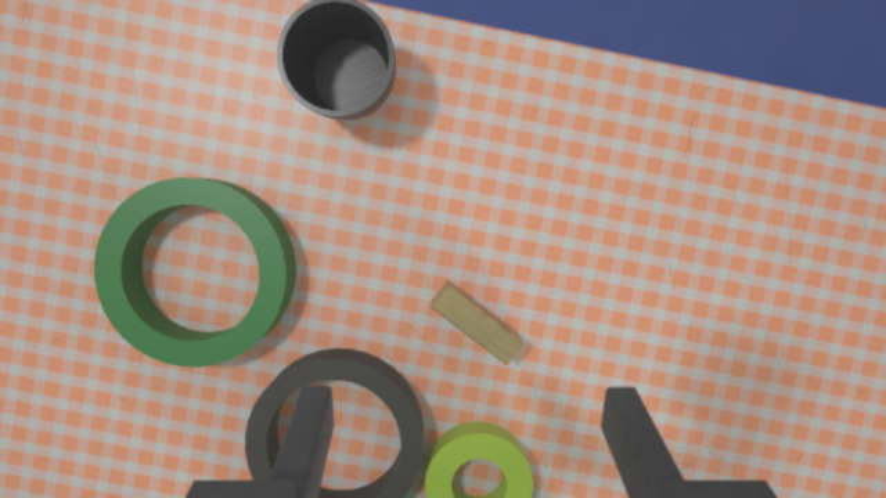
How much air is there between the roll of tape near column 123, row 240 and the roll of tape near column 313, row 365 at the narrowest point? ~22 mm
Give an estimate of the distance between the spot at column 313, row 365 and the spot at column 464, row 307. ~90 mm
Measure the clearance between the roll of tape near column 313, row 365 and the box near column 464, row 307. ~46 mm
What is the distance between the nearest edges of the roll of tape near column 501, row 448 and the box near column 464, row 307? ~42 mm
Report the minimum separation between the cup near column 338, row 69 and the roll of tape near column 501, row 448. ~186 mm
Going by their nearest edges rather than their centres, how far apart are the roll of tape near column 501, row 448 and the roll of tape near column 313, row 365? ~5 mm
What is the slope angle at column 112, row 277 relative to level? ~0 degrees
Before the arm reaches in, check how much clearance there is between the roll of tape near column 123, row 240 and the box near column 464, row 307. ~81 mm
